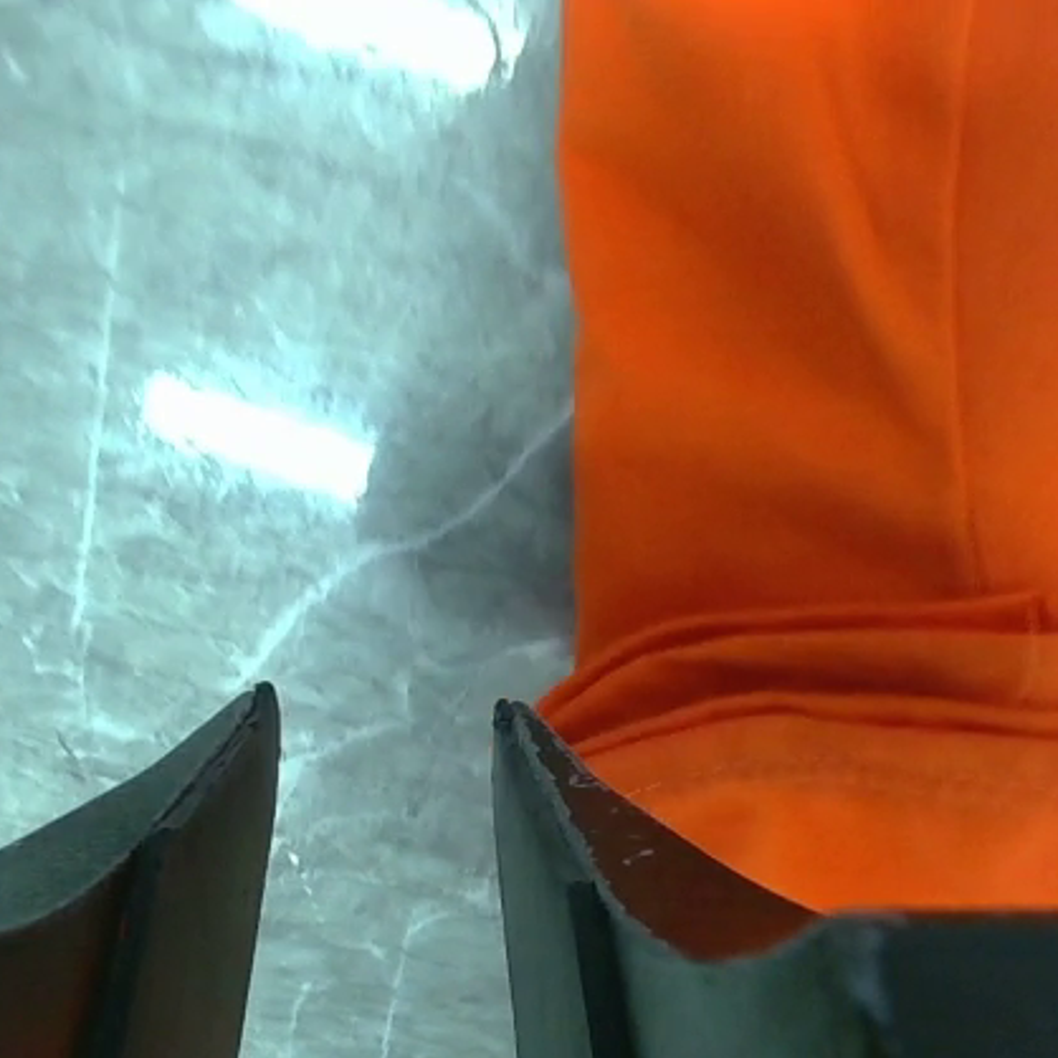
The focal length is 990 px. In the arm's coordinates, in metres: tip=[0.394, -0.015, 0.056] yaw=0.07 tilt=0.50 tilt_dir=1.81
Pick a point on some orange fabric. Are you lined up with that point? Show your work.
Orange fabric: at (902, 239)
Spot straight below the gripper: (416, 606)
Error right in the image ≈ 0.071 m
Error up in the image ≈ 0.068 m
Image right, in the arm's axes = (cos(yaw), sin(yaw)) = (cos(0.07), sin(0.07)) = (0.998, 0.070)
Image up, in the arm's axes = (-sin(yaw), cos(yaw)) = (-0.070, 0.998)
Move = error right * image right + error up * image up = 0.071 * (0.998, 0.070) + 0.068 * (-0.070, 0.998) = (0.066, 0.073) m
Target = tip + move = (0.394, -0.015) + (0.066, 0.073) = (0.460, 0.058) m
Distance to move = sqrt(0.066^2 + 0.073^2) = 0.098 m
Lined up (within 0.02 m)? 0.098 >= 0.02, so no
